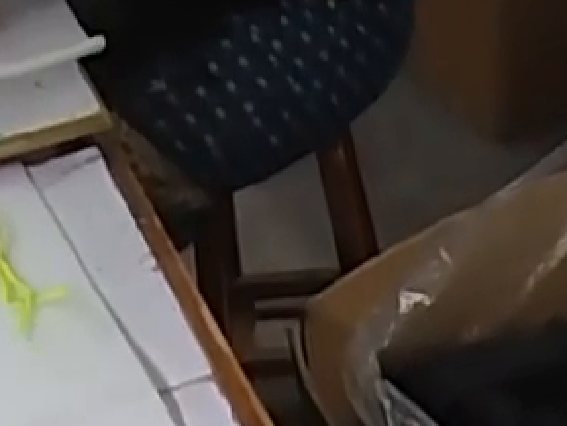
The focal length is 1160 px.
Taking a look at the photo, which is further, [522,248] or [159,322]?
[522,248]

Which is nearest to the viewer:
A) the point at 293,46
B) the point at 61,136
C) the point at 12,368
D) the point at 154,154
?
the point at 12,368

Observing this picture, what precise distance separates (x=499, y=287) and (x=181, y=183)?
0.342 metres

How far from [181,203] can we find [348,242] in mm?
391

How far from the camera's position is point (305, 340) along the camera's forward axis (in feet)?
3.480

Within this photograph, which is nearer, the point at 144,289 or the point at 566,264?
the point at 144,289

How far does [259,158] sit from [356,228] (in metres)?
0.316

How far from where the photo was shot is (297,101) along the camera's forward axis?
1241 mm

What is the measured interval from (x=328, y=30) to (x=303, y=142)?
128 millimetres

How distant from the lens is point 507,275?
1.172m

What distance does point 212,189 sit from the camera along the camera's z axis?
1264 mm

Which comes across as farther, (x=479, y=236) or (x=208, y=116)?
(x=208, y=116)

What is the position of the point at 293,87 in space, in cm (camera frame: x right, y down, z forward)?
(1.0, -13.3, 122.8)

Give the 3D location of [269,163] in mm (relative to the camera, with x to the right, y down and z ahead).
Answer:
(-16, -56, 1312)

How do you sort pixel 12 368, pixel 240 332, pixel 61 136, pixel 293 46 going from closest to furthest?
pixel 12 368 → pixel 61 136 → pixel 293 46 → pixel 240 332

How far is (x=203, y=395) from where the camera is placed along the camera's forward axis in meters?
0.748

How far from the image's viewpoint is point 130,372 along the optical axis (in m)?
0.772

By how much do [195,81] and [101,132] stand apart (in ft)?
0.714

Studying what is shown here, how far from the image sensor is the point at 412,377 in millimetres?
1108

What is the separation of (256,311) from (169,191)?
0.678 meters

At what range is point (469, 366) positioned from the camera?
115.4cm

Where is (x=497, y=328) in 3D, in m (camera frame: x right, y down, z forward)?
(0.222, 0.120, 1.216)

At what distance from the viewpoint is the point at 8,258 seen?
90.9 cm
